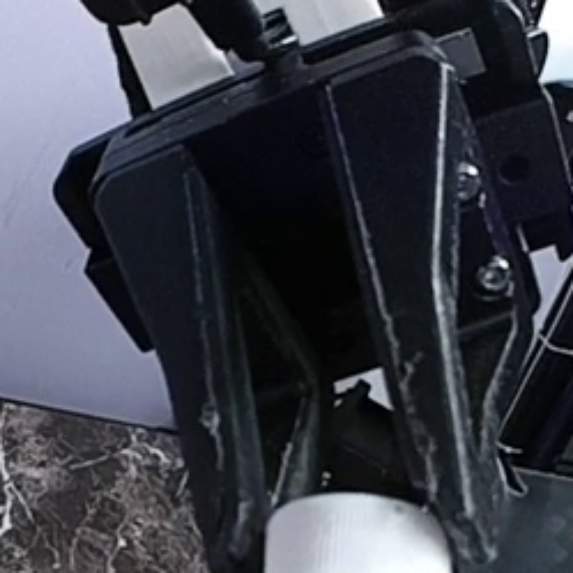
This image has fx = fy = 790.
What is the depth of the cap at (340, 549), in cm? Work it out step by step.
True span ≈ 2.3 cm
Opposite edges: (269, 543), (450, 560)
Apparent span = √((450 - 269)² + (560 - 543)²) = 182 px
Distance = focal length × true span / apparent span = 790 × 2.3 / 182 = 10.0 cm
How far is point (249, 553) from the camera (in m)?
0.101
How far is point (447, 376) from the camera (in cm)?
10.1
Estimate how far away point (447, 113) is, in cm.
11.8
